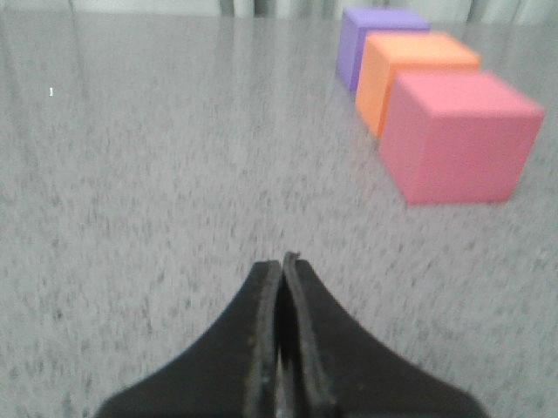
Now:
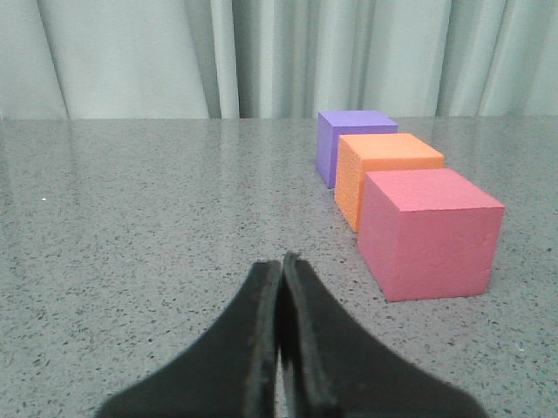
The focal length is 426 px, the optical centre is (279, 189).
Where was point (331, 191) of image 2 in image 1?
[352, 94]
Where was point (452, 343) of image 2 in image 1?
[470, 246]
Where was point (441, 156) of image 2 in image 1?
[477, 59]
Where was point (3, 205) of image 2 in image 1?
[10, 96]
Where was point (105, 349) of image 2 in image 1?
[121, 237]
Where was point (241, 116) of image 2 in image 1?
[256, 14]
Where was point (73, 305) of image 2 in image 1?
[87, 194]
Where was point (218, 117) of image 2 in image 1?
[231, 15]
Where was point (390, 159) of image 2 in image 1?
[421, 57]
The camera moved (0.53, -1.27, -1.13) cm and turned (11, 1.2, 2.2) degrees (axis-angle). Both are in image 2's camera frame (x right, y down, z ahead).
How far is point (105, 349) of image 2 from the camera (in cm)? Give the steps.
Match in image 1: (121, 237)
Lens distortion: small
With the camera's turn undone = (121, 237) rotated by (-11, -1.2, -2.2) degrees = (107, 330)
Parallax in y = 330 − 349 = -19 px
Pixels from centre = 330 − 189 = 141 px
Depth = (focal length × move down − pixels from centre × move ahead) ÷ parallax = (426 × (-1.27) − 141 × (-1.13)) ÷ (-19) = (-541.02 − (-159.33)) ÷ (-19) = -381.69 ÷ (-19) = 20.1 cm
